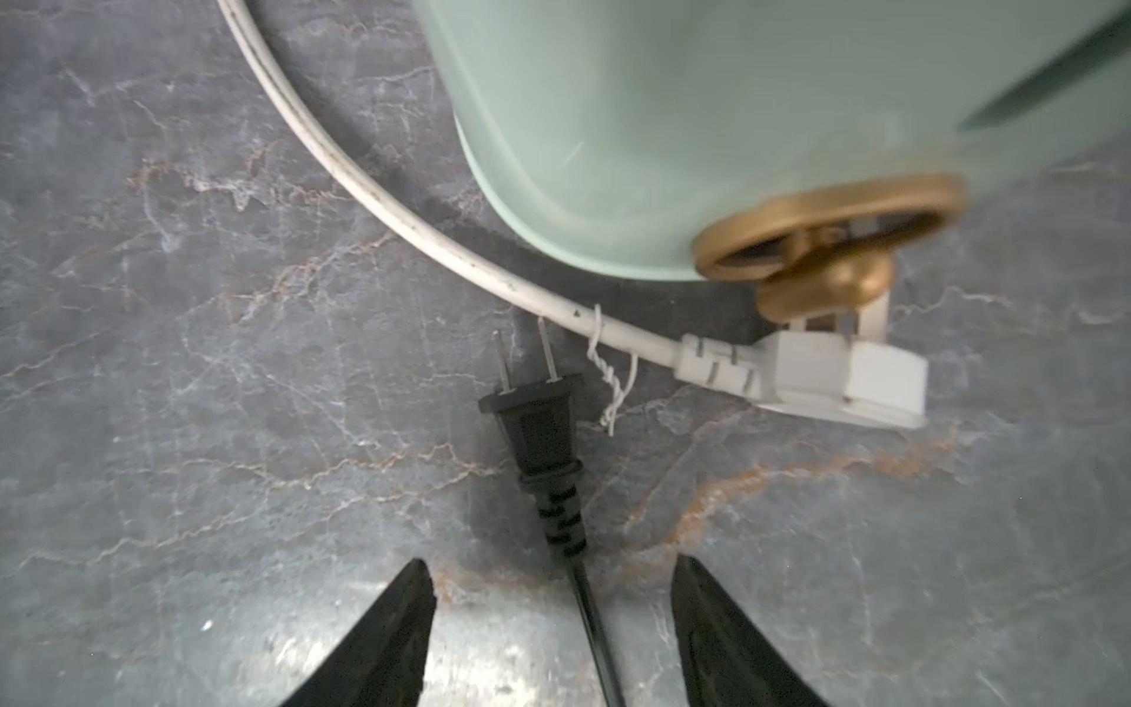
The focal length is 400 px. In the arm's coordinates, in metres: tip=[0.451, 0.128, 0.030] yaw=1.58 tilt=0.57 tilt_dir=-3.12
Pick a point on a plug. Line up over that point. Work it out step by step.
Plug: at (532, 408)
Where the gripper would land: (556, 556)
Offset right in the image ≈ -0.007 m
Offset up in the image ≈ 0.038 m
Image right, in the arm's axes = (cos(yaw), sin(yaw)) = (cos(1.58), sin(1.58)) = (-0.009, 1.000)
Image up, in the arm's axes = (-sin(yaw), cos(yaw)) = (-1.000, -0.009)
Move = offset right × image right + offset up × image up = -0.007 × (-0.009, 1.000) + 0.038 × (-1.000, -0.009) = (-0.038, -0.007) m
Target = tip + move = (0.451, 0.128) + (-0.038, -0.007) = (0.413, 0.121) m
Distance to move = √((-0.038)² + (-0.007)²) = 0.039 m
Already lined up (within 0.02 m)? 0.039 ≥ 0.02, so no
